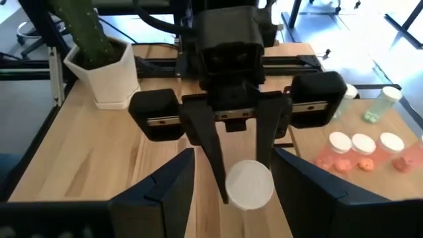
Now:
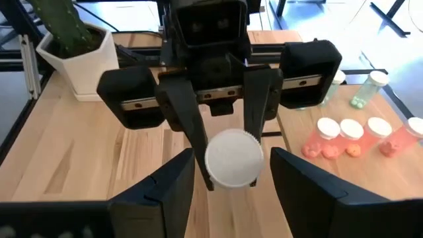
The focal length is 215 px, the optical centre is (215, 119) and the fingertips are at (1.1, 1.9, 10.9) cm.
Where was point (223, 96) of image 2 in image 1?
[238, 117]
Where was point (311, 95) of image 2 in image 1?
[318, 118]
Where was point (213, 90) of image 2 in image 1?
[229, 111]
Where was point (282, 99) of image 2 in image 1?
[292, 120]
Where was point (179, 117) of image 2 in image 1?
[199, 135]
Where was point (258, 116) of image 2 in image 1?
[270, 138]
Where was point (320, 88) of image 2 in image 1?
[327, 113]
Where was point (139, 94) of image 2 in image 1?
[164, 113]
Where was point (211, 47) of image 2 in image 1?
[229, 74]
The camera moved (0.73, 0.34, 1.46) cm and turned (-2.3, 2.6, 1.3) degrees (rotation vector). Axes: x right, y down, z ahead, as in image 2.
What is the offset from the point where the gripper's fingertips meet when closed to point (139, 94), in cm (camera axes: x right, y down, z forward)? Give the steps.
Match in image 1: (164, 113)
Lens distortion: small
Corrected for the turn = (164, 113) rotated by (2.3, -2.6, -1.3) degrees = (153, 106)
Parallax in x = 153 − 139 = 14 px
Pixels from centre = 153 − 215 = -62 px
Depth = (focal length × move right − pixels from centre × move ahead) ÷ parallax = (215 × 0.73 − (-62) × 1.46) ÷ 14 = (156.95 − (-90.52)) ÷ 14 = 247.47 ÷ 14 = 17.7 cm
Right of the camera = (x − centre x) × depth ÷ focal length = (139 − 215) × 17.7 ÷ 215 = -6.3 cm
Down from the camera = (y − centre y) × depth ÷ focal length = (94 − 119) × 17.7 ÷ 215 = -2.1 cm
From the fingertips = (right, down, depth) − fingertips = (-6.3, -2.1, 17.7) − (1.1, 1.9, 10.9) = (-7.4, -4.0, 6.8) cm
If I closed now, would that point be between the fingertips? no
